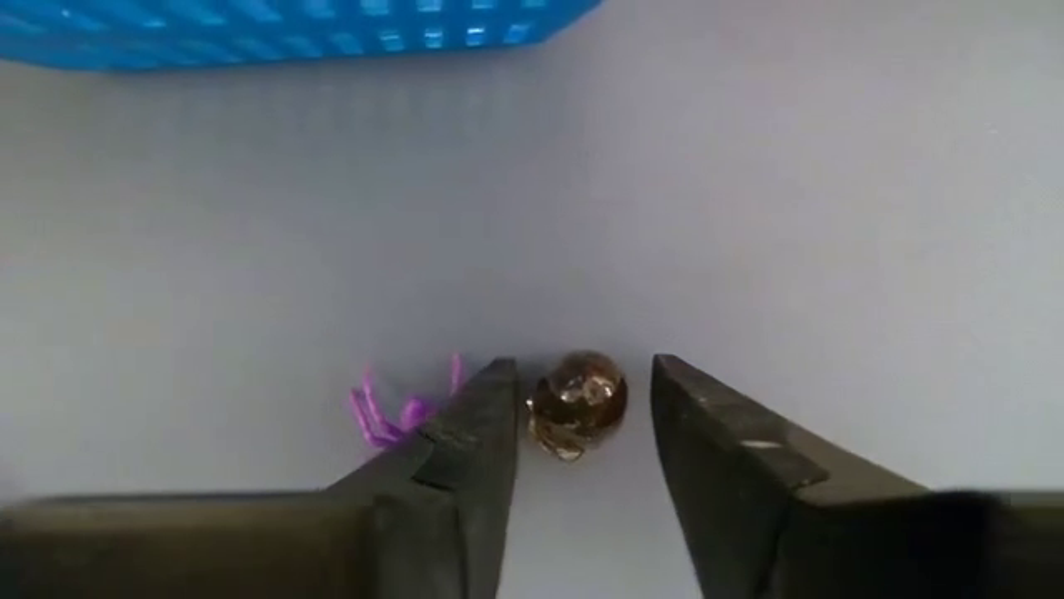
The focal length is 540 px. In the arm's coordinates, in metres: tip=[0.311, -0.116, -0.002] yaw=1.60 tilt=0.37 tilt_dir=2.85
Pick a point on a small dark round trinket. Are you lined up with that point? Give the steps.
Small dark round trinket: at (576, 400)
Where the gripper would land: (581, 391)
Gap right in the picture ~ -0.003 m
Gap up in the picture ~ 0.000 m
Picture right, in the arm's axes = (cos(yaw), sin(yaw)) = (cos(1.60), sin(1.60)) = (-0.029, 1.000)
Picture up, in the arm's axes = (-sin(yaw), cos(yaw)) = (-1.000, -0.029)
Move = gap right * picture right + gap up * picture up = -0.003 * (-0.029, 1.000) + 0.000 * (-1.000, -0.029) = (0.000, -0.003) m
Goal = tip + move = (0.311, -0.116) + (0.000, -0.003) = (0.311, -0.119) m
Length of the move = sqrt(0.000**2 + (-0.003)**2) = 0.003 m
Lined up (within 0.02 m)? 0.003 < 0.02, so yes
